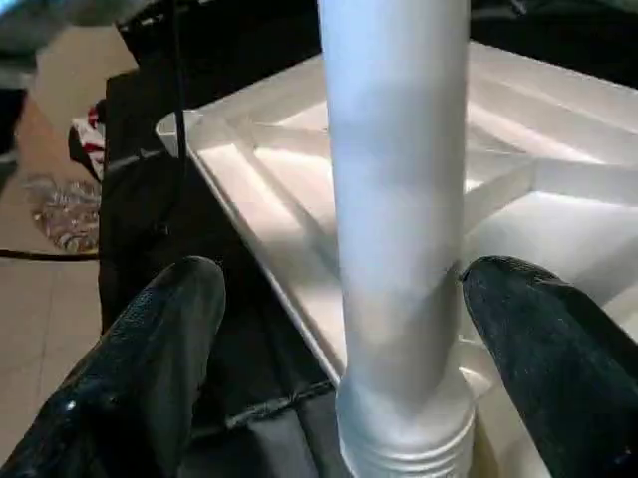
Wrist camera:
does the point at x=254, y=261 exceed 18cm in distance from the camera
Yes

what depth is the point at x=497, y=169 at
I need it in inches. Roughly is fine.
13in

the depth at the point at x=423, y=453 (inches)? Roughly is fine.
5in

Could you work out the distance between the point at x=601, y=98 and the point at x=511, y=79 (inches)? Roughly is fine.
4in

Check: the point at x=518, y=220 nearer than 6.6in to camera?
No

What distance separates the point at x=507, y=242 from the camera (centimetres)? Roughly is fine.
29cm

